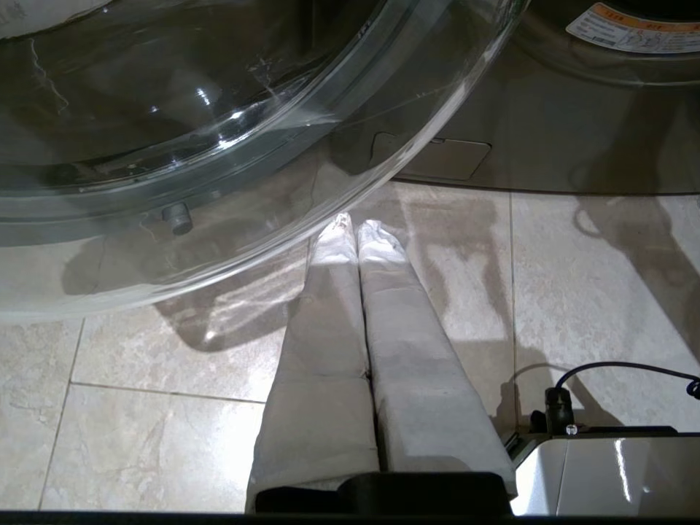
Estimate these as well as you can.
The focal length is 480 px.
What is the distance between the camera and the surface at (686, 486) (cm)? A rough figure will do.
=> 49
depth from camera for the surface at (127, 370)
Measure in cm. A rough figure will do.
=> 72
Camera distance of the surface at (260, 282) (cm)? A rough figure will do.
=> 78
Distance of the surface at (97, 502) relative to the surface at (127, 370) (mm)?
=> 190
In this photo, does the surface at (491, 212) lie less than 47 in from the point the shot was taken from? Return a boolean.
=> true
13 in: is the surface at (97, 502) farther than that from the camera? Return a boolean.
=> true
